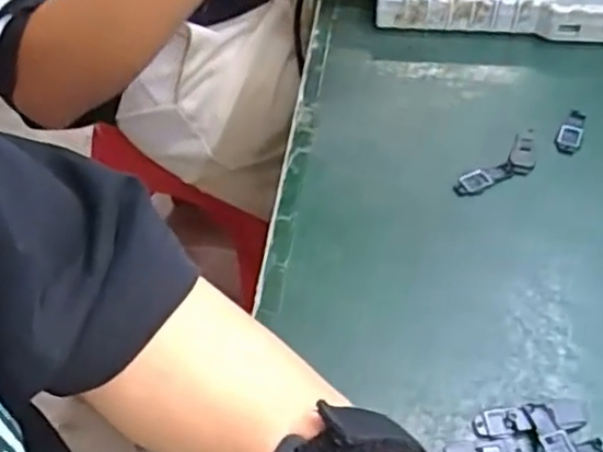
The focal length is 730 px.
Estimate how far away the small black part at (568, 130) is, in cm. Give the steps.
Edges: (579, 111), (563, 153)
Actual span ≈ 3.0 cm
Apparent span = √((579 - 563)² + (153 - 111)²) = 45 px
Distance from the camera = focal length × actual span / apparent span = 730 × 3.0 / 45 = 48.7 cm
